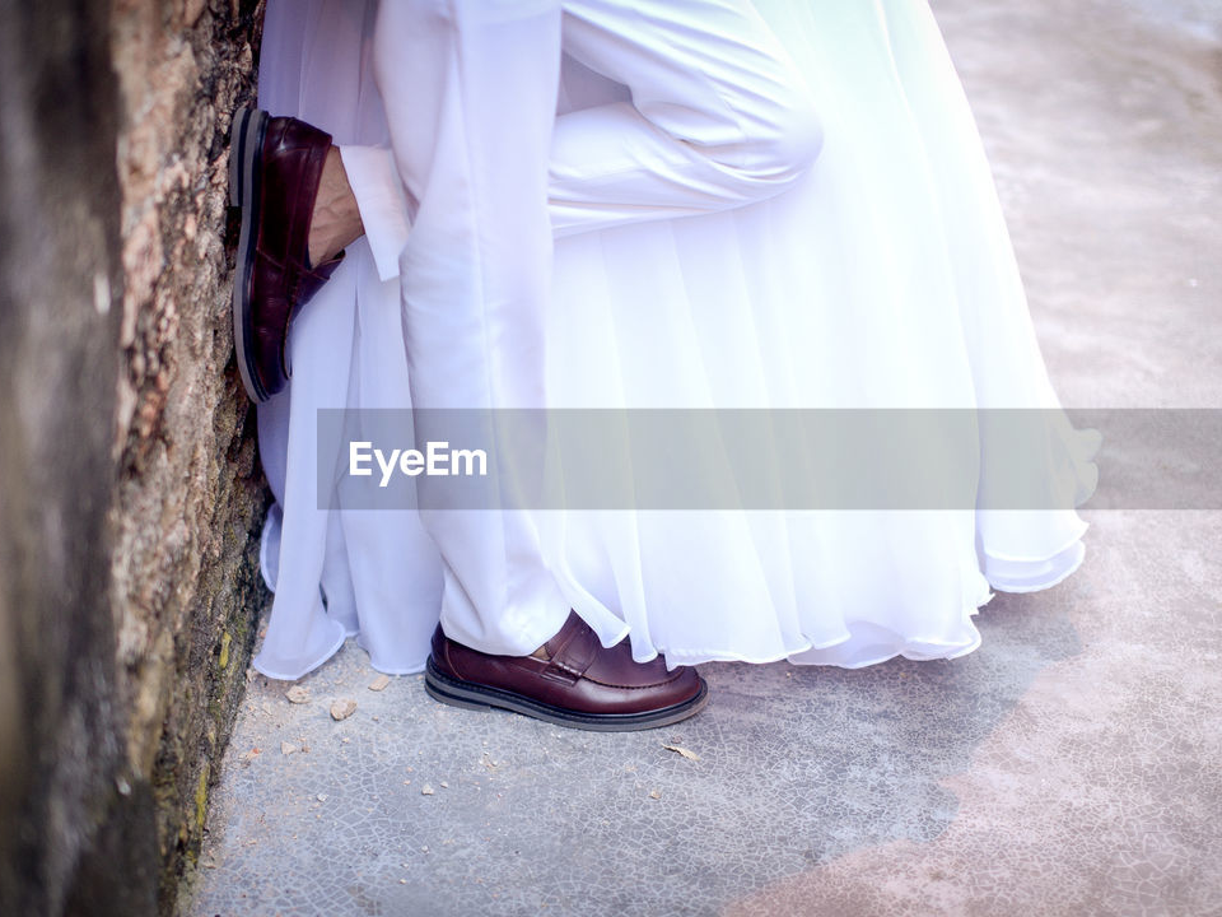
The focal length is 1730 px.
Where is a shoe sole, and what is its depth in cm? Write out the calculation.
Pixel: (247, 227)
Edges: (247, 106), (247, 394)
Apparent span = 394 − 106 = 288 px
Physical span ≈ 27.8 cm
Distance = focal length × physical span ÷ apparent span = 1730 × 27.8 ÷ 288 = 167.0 cm
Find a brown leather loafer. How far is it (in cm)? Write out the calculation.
Pixel: (274, 238)
Edges: (260, 401), (280, 117)
Apparent span = √((280 − 260)² + (401 − 117)²) = 285 px
Physical span ≈ 28.2 cm
Distance = focal length × physical span ÷ apparent span = 1730 × 28.2 ÷ 285 = 171.2 cm
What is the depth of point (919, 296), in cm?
185.6
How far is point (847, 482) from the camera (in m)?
1.87
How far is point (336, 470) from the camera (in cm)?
188.4
